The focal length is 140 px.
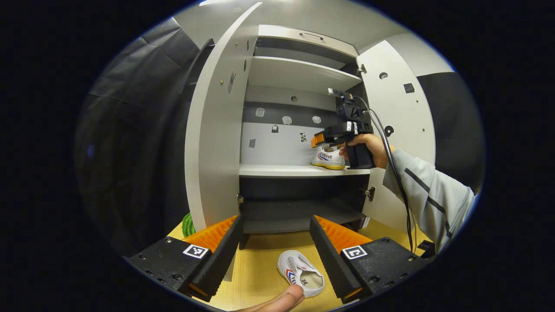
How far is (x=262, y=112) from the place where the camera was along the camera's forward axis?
0.61 meters

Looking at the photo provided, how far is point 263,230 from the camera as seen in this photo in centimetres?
33.6

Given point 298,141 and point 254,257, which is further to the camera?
point 298,141

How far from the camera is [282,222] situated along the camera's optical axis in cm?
38.3

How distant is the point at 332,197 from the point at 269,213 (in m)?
0.33

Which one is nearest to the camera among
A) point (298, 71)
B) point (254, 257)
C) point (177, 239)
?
point (177, 239)

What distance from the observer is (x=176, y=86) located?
549 mm

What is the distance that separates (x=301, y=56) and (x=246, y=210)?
857mm

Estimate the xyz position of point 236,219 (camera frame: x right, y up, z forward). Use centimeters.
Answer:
(-4.5, -7.9, 13.6)

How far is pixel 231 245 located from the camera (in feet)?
0.31

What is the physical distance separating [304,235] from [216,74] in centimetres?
60.2

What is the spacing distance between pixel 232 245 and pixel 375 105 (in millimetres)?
575

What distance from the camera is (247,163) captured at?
0.63 m

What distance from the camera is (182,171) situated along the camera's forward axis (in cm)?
74.6

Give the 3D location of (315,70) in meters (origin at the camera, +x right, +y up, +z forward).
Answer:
(0.153, 0.393, 0.435)

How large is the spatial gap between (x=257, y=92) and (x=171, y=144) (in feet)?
1.91

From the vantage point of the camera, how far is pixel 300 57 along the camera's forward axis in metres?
0.55

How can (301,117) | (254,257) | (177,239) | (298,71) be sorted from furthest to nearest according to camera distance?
(301,117) > (298,71) > (254,257) > (177,239)

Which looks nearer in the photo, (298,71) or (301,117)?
(298,71)

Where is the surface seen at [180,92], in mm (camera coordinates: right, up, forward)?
(-599, 449, 607)

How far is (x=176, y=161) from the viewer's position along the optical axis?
67.9 centimetres

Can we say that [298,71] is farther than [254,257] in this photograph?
Yes

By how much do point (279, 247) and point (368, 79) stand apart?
2.650 feet
